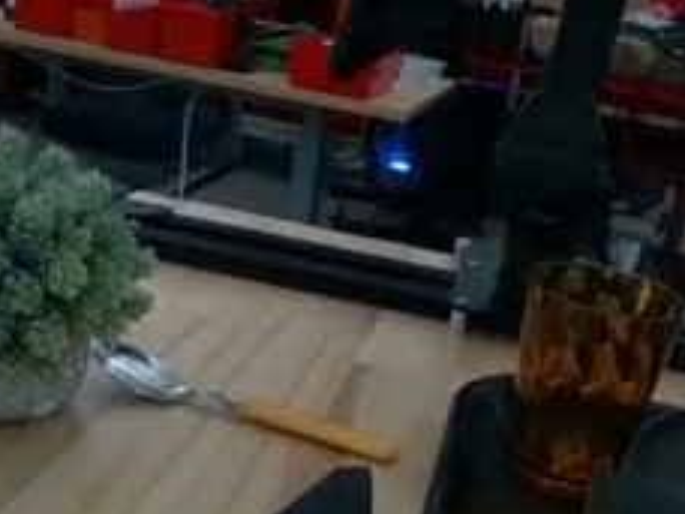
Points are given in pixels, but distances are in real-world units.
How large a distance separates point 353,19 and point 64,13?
2221 mm

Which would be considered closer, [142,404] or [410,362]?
[142,404]

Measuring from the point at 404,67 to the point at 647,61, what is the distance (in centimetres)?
81.1

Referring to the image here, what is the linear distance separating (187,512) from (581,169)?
0.40m

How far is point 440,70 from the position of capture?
2.81 m

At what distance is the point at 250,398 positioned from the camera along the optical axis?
0.58m

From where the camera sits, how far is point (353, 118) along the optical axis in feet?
7.86

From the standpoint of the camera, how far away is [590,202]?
0.73 metres

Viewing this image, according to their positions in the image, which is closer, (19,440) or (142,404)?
(19,440)

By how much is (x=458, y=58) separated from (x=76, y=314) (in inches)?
103.52

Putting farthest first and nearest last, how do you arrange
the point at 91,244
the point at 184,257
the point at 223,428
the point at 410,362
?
the point at 184,257, the point at 410,362, the point at 223,428, the point at 91,244

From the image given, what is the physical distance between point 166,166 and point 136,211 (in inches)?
105.56

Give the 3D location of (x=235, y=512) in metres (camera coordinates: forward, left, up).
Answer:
(0.474, 0.052, -0.126)

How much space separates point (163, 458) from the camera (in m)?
0.52

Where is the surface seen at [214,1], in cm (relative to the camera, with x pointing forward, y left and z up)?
(248.0, 30.8, 62.0)

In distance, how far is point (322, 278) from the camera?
2.603 ft

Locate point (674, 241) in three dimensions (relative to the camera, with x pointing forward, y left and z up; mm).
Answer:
(2912, -1009, 45)

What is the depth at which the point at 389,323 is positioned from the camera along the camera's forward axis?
0.75 m

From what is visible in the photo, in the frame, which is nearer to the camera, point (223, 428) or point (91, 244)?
point (91, 244)

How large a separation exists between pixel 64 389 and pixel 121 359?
6.8cm

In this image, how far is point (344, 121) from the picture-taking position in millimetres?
2453

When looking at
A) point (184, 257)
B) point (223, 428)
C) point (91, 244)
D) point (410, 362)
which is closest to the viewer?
point (91, 244)

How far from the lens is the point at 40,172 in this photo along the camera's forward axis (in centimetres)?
50.1
